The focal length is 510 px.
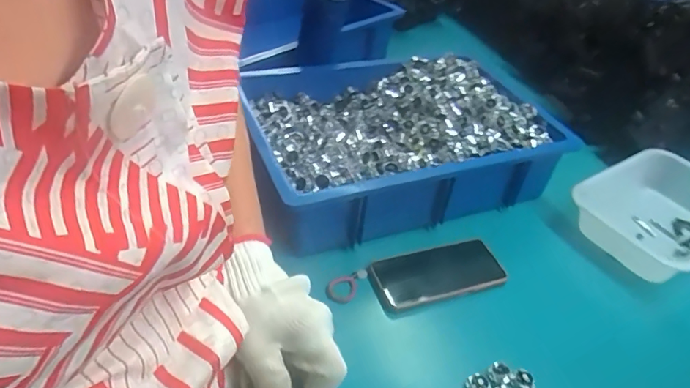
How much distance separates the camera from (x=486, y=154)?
73.6 centimetres

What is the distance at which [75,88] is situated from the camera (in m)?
0.20

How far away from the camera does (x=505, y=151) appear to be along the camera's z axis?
2.444 feet

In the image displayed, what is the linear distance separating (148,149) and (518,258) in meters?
0.73

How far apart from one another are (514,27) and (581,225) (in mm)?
710

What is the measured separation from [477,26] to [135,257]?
1.38 metres

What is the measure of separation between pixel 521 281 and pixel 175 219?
0.73 m

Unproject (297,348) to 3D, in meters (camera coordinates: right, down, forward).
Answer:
(-0.034, 0.112, 0.373)

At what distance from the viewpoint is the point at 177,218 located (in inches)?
10.20

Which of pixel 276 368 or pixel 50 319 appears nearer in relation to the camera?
pixel 50 319

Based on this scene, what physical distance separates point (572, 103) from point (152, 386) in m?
0.95

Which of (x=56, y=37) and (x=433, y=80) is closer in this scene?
(x=56, y=37)

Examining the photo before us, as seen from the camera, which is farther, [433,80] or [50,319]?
[433,80]

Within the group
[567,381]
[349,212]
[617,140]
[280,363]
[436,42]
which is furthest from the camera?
[436,42]

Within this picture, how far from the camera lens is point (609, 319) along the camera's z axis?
75.1cm

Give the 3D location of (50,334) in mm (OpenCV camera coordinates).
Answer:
(-116, 56, 210)

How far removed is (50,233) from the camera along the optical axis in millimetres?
205

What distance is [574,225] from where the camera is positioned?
0.79m

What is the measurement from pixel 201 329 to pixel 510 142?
0.56 m

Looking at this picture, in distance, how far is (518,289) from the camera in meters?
0.87

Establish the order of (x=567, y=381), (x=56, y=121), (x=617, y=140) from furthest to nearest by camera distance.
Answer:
(x=617, y=140), (x=567, y=381), (x=56, y=121)

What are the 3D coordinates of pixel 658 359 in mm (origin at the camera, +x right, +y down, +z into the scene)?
(440, 233, 694)

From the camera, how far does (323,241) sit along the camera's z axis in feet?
2.29
